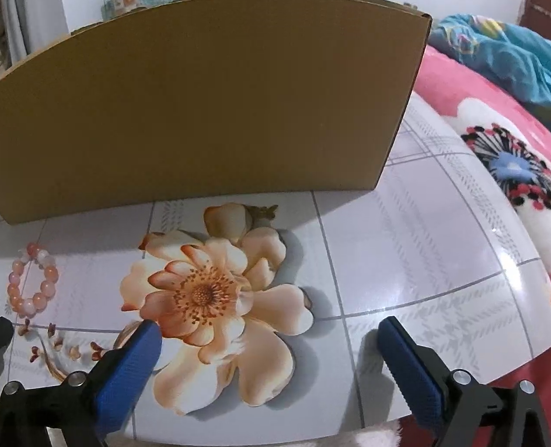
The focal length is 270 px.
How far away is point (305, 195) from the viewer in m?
0.16

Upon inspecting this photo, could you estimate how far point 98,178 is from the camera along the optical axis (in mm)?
132

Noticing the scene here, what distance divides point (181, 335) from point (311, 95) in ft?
0.41

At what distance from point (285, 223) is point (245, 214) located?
24 mm

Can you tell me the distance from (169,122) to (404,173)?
0.15 m

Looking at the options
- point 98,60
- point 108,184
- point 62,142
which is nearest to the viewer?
point 98,60

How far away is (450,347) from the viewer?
0.10 m

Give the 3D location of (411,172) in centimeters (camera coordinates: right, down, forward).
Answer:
(9.5, -3.8, 16.8)

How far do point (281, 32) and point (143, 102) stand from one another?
0.07 metres

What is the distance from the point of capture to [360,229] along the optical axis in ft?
0.48

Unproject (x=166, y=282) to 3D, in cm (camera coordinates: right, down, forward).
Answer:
(-5.5, 2.9, 12.5)

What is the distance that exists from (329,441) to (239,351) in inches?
2.31

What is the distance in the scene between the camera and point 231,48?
8.8cm

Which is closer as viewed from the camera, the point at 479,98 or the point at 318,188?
the point at 318,188

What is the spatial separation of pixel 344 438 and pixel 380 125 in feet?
0.50

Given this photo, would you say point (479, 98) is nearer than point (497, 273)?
No

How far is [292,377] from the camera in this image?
0.323ft

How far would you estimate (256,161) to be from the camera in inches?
5.50

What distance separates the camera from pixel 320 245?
0.14 m

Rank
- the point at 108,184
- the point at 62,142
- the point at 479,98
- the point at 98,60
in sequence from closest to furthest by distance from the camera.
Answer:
the point at 98,60 → the point at 62,142 → the point at 108,184 → the point at 479,98

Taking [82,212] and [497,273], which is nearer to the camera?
[497,273]

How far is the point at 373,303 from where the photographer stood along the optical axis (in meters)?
0.12

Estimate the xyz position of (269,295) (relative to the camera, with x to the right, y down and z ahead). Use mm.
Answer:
(-3, 34, 122)
